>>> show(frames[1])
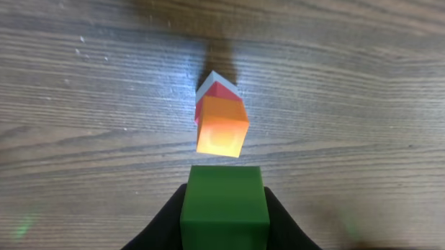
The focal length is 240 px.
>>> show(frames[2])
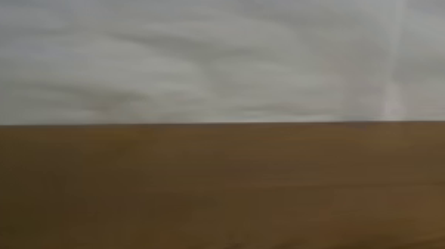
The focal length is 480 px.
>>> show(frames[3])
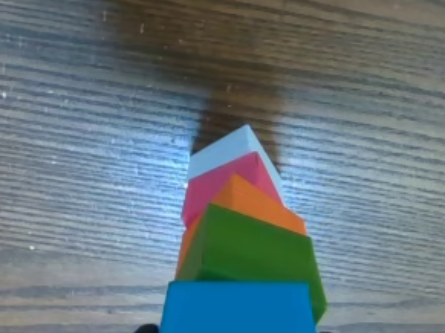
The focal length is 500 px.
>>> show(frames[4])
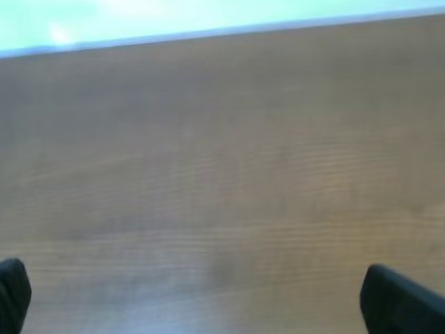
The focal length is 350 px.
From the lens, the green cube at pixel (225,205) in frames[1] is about 7 cm away.
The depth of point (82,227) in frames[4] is 46 cm.
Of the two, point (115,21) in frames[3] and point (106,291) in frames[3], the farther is point (106,291) in frames[3].
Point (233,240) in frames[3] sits 11 cm from the camera.
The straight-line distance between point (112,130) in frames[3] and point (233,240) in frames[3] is 10 cm.
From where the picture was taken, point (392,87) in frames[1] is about 21 cm away.
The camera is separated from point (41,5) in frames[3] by 18 cm.
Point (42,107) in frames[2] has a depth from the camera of 62 cm.
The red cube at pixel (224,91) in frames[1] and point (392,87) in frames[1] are 16 cm apart.
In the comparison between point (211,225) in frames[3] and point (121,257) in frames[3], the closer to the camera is point (211,225) in frames[3].
